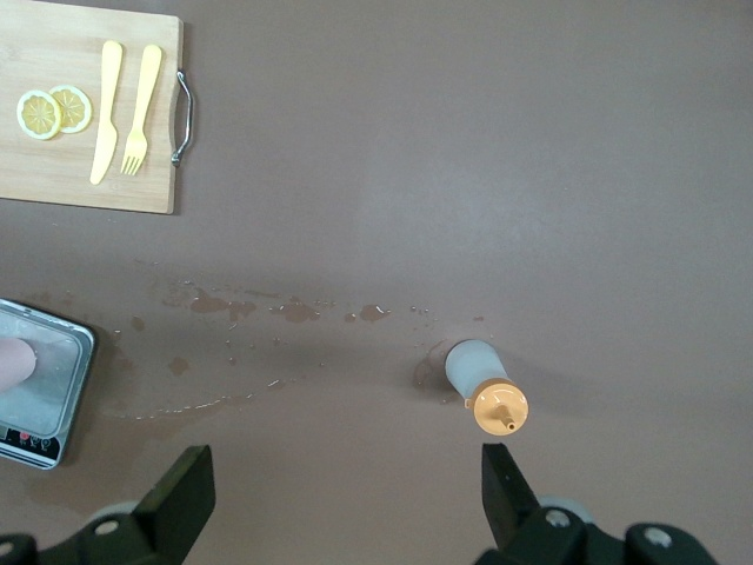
The arm's lateral step to align the jaws with the bottle @ x=477, y=373 is 118 mm right.
The image puts the bottle @ x=477, y=373 at a depth of 484 mm.
